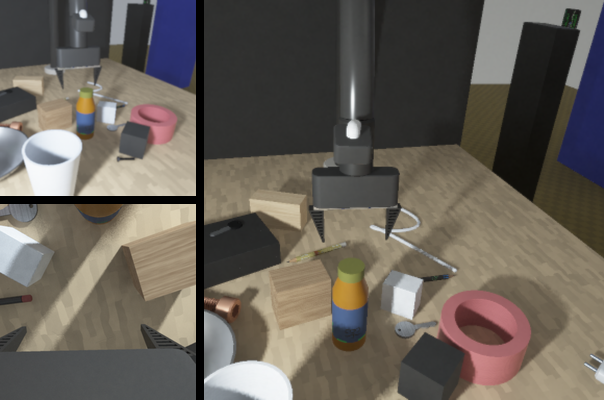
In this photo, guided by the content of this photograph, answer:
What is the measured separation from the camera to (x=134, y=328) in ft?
0.820

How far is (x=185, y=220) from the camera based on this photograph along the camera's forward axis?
8.65 inches

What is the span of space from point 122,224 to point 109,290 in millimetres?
67

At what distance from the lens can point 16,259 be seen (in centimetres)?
18.5

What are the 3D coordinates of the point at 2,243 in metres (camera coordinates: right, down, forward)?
(-0.077, -0.048, 0.182)

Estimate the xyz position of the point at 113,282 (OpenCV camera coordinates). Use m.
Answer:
(0.016, -0.021, 0.237)

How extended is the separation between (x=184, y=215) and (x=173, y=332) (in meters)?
0.125

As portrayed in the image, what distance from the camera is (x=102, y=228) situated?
0.223 m

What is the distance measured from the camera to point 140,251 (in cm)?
16.8

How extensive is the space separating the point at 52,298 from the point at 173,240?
0.137 meters

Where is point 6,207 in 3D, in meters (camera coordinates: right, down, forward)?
(-0.087, -0.090, 0.215)

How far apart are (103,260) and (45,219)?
69mm

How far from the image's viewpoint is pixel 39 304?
24.4 cm

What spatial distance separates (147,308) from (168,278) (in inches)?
2.97

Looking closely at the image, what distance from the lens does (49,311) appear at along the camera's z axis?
246mm

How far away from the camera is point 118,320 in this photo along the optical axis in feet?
0.813

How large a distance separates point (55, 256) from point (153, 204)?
0.109 m

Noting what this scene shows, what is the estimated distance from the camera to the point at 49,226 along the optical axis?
0.730 ft
